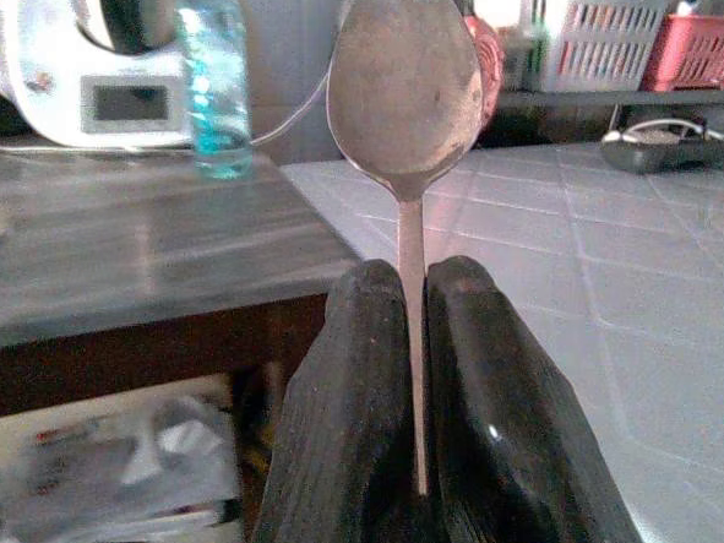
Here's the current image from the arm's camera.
Input: For the log: distance between point (x=15, y=379) and point (x=172, y=82)? Measure in cm. Roughly is fine.
Output: about 48 centimeters
Input: For the log: distance between point (x=34, y=119) and point (x=424, y=493)? Measure in cm. Roughly is fine.
Output: about 74 centimeters
Input: For the log: distance between point (x=686, y=395) and point (x=428, y=85)? Measure in cm. Roughly is fine.
Output: about 23 centimeters
Input: what depth is point (x=172, y=82) at
Measure in cm. Roughly is fine.
Output: about 68 centimeters
Input: How far off is point (x=428, y=85) from whoever took this picture? Measure in cm. Roughly is fine.
Output: about 12 centimeters
Input: In this picture, how far from the camera is point (x=34, y=119)? Measure in cm. Roughly is fine.
Output: about 63 centimeters
